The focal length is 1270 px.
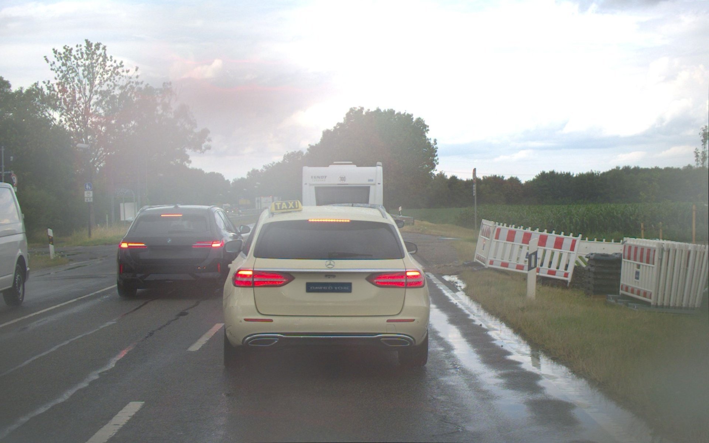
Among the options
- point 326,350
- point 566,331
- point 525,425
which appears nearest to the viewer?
point 525,425

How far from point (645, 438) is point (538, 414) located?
1094mm

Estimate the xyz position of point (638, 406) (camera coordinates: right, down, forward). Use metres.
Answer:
(2.09, 1.37, 9.24)

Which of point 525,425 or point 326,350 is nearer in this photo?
point 525,425

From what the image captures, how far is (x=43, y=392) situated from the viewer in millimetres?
10191

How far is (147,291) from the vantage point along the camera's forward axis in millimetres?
19865

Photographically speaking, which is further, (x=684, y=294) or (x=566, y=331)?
(x=684, y=294)

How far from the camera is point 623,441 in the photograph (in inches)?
320

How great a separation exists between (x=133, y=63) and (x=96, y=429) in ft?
238

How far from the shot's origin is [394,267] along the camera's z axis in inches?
414

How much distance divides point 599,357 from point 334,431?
3792 millimetres

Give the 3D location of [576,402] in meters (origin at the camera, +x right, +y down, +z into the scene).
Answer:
(1.74, 1.43, 9.84)

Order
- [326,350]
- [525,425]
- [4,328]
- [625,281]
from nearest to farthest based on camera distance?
[525,425] → [326,350] → [4,328] → [625,281]

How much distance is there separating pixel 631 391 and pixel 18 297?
38.5ft

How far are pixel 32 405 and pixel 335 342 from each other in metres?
2.41

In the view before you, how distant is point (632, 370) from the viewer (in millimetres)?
10341

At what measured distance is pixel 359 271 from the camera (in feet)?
34.3

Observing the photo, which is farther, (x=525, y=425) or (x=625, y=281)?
(x=625, y=281)

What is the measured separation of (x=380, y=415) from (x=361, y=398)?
0.58 m

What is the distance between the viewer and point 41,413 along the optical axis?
360 inches

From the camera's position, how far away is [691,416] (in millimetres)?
8324

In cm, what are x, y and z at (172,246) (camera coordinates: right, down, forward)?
(-272, 44, 1921)

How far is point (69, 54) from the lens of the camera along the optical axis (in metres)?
77.2
